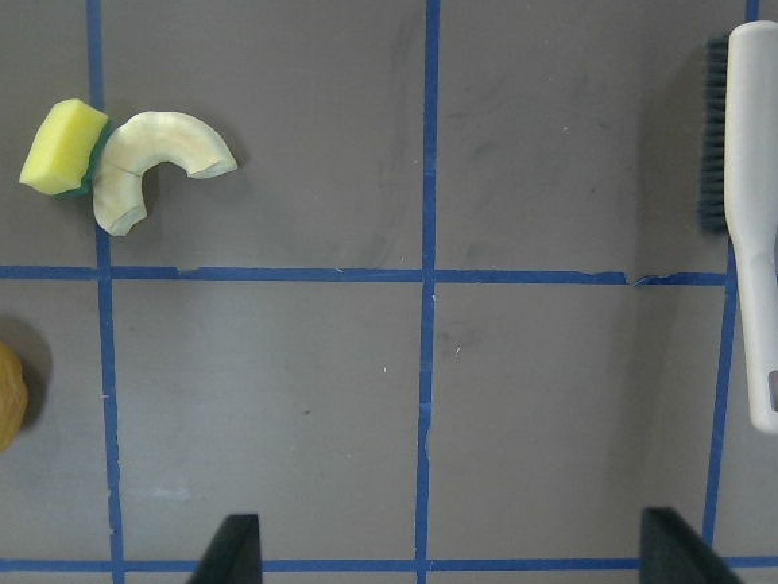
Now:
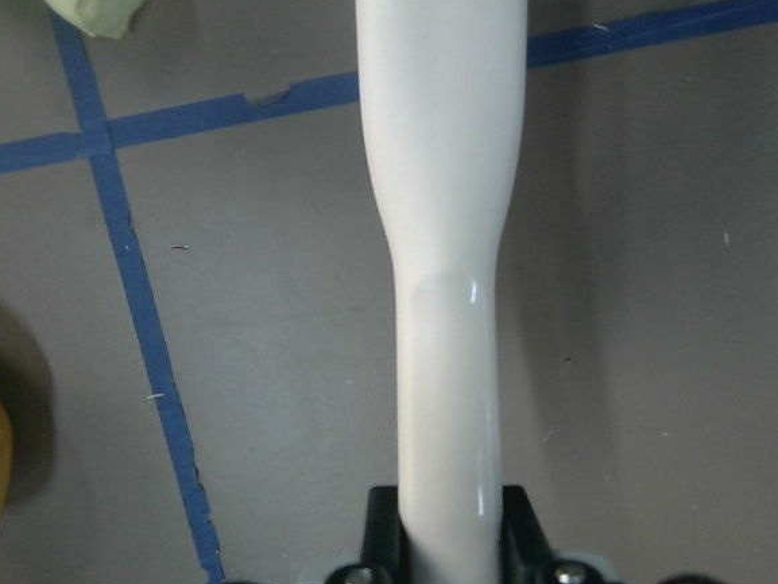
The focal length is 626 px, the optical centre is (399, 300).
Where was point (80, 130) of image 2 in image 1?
[97, 268]
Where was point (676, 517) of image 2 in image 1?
[350, 499]
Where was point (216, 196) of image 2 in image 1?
[154, 308]
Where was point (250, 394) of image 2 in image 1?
[151, 403]
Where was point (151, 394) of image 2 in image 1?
[102, 395]
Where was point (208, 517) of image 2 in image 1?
[117, 462]
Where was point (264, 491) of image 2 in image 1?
[149, 454]
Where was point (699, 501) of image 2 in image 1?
[362, 493]
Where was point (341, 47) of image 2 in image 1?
[224, 256]
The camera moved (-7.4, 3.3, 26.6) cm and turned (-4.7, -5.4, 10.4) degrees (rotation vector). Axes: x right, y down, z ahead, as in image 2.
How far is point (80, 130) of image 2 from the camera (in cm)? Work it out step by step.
In image 1: (97, 268)
Lens distortion: small
Corrected for the turn = (97, 268) rotated by (4.7, 5.4, -10.4) degrees = (160, 267)
Disparity in y = 267 - 130 = 137 px
Pixels from centre = 267 - 300 = -33 px
Depth = (focal length * move down - pixels from centre * move ahead) / disparity = (626 * 3.3 - (-33) * 26.6) / 137 = (2065.8 - (-877.8)) / 137 = 2943.6 / 137 = 21.5 cm
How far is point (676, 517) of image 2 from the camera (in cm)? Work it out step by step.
In image 1: (350, 499)
Lens distortion: small
Corrected for the turn = (350, 499) rotated by (4.7, 5.4, -10.4) degrees = (441, 444)
Disparity in x = 441 - 676 = -235 px
Pixels from centre = 441 - 399 = 42 px
Depth = (focal length * move right - pixels from centre * move ahead) / disparity = (626 * (-7.4) - 42 * 26.6) / (-235) = (-4632.4 - 1117.2) / (-235) = -5749.6 / (-235) = 24.5 cm
